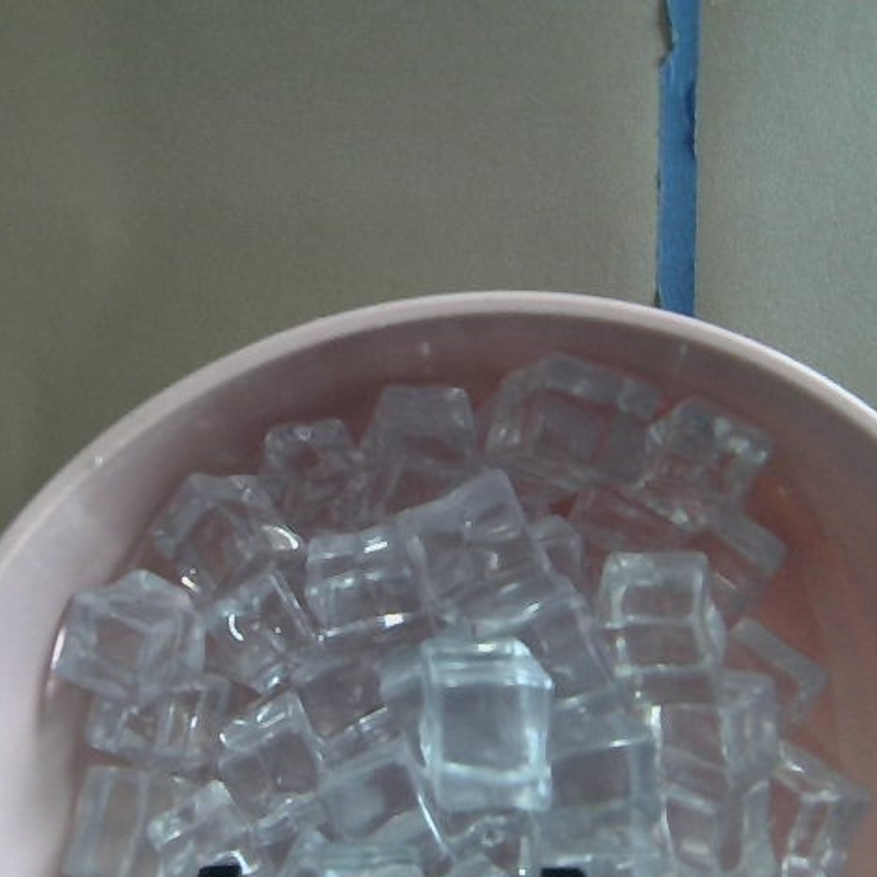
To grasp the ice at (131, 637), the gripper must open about 3.0 centimetres.
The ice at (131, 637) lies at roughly 18.1 centimetres from the camera.
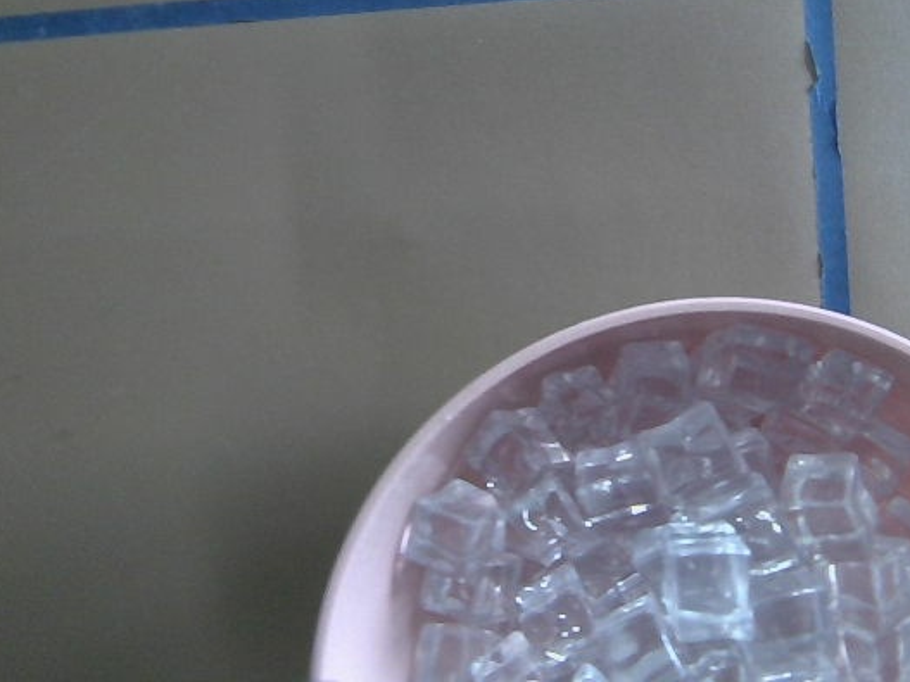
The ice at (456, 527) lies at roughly 24.1 centimetres from the camera.
